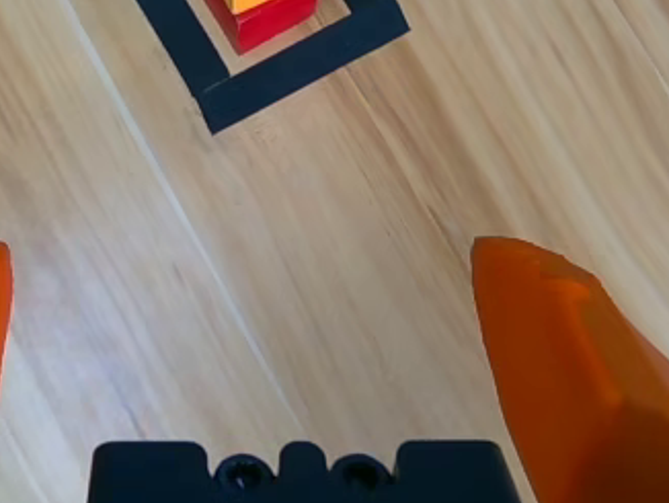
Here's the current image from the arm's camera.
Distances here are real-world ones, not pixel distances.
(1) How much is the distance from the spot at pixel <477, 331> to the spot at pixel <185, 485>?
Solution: 29.4cm.
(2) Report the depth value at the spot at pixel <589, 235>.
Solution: 37.2cm.
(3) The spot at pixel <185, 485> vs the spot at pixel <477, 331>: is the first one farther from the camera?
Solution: No.
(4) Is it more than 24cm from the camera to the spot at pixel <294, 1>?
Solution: Yes.
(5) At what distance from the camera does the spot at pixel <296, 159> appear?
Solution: 35.9cm.
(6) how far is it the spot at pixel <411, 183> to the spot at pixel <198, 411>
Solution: 13.7cm.
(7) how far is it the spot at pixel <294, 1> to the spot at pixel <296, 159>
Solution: 6.8cm.
